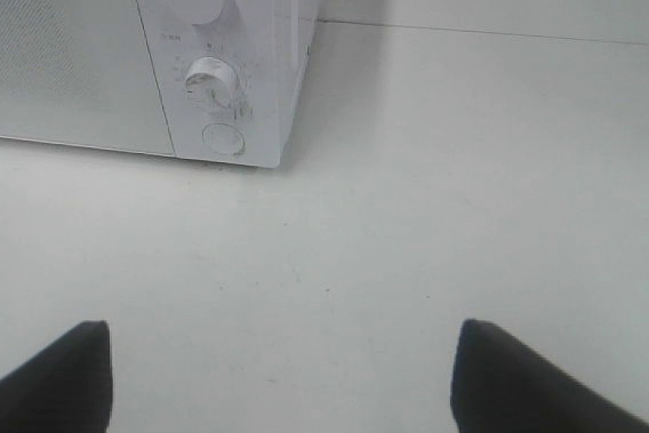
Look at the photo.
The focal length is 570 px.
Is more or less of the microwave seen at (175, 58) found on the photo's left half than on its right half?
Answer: more
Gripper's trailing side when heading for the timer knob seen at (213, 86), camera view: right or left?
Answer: right
